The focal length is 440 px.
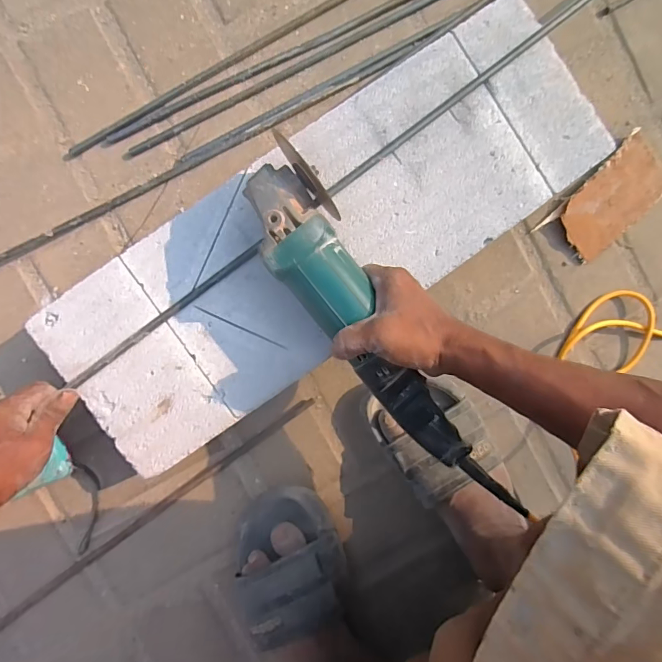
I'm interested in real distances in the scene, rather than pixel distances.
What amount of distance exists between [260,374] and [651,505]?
0.369 m

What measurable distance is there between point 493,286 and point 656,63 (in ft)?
1.092

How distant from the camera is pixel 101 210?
1.674 feet

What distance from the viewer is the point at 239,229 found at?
1.452 feet

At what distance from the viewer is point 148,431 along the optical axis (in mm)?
456

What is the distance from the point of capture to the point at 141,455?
457mm

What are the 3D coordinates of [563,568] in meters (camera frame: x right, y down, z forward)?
(0.072, 0.073, 0.132)

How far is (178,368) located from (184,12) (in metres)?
0.398

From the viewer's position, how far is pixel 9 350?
0.522m

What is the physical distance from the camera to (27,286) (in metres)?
0.520

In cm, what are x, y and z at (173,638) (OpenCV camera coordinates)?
(-19.4, 38.0, 56.1)

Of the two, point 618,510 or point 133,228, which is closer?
point 618,510

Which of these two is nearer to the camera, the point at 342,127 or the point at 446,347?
the point at 446,347

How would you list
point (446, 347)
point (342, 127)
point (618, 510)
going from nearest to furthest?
point (618, 510) < point (446, 347) < point (342, 127)

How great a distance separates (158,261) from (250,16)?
11.97 inches

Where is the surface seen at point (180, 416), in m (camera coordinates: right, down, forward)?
(-0.151, 0.087, 0.455)

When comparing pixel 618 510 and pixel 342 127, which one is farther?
pixel 342 127

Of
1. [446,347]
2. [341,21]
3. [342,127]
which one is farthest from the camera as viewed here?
[341,21]

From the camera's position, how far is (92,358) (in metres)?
0.451

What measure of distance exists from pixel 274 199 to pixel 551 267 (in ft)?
1.180

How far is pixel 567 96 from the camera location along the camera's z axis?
0.436 meters

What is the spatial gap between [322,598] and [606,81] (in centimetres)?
67.9

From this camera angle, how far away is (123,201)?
0.509m
